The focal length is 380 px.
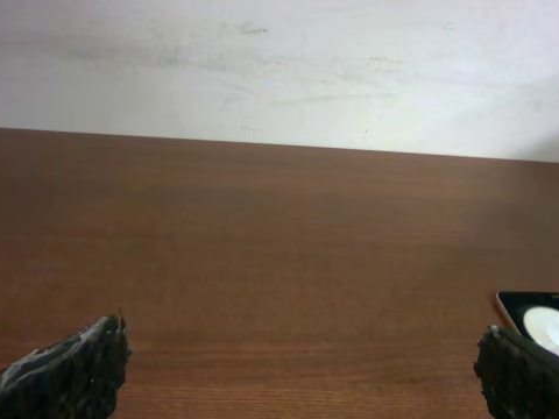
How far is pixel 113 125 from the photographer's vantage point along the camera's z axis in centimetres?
60.8

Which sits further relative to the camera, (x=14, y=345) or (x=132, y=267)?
(x=132, y=267)

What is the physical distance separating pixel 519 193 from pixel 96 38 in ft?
2.09

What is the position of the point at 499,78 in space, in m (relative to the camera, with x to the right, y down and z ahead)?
(0.334, -0.200, 0.546)

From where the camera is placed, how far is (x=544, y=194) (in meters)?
0.52

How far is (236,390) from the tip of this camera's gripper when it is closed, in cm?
19.5

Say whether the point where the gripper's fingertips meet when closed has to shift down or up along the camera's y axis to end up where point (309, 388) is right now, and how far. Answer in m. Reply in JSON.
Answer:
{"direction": "down", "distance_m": 0.093}

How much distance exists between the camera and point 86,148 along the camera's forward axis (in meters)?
0.57

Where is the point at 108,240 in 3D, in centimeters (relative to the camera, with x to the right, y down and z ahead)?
(-17.2, 3.1, 39.8)

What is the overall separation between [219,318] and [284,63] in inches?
15.20

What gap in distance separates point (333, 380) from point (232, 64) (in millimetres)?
450

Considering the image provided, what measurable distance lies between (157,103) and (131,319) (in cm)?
37.6

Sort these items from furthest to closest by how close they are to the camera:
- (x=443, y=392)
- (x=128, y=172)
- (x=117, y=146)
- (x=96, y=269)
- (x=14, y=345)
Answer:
(x=117, y=146) > (x=128, y=172) > (x=96, y=269) > (x=14, y=345) > (x=443, y=392)

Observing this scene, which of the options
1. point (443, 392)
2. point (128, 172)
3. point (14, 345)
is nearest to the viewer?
point (443, 392)

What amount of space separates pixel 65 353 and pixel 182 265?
0.977 feet

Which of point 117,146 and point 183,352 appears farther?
point 117,146

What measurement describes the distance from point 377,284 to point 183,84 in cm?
41.0

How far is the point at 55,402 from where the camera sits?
7.3 centimetres

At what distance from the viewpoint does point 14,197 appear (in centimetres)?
45.8

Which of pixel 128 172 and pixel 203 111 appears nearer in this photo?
pixel 128 172

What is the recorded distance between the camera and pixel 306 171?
21.39 inches

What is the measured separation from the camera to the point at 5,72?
0.57 meters

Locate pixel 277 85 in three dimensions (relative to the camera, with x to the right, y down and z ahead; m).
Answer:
(-0.001, -0.185, 0.567)

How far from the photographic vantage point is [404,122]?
1.932ft

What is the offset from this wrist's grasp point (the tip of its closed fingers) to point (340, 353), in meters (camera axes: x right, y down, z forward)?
(0.041, 0.078, 0.195)

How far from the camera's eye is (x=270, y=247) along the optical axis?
1.305ft

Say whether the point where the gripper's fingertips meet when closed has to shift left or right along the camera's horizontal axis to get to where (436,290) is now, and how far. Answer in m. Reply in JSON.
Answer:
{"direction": "right", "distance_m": 0.143}
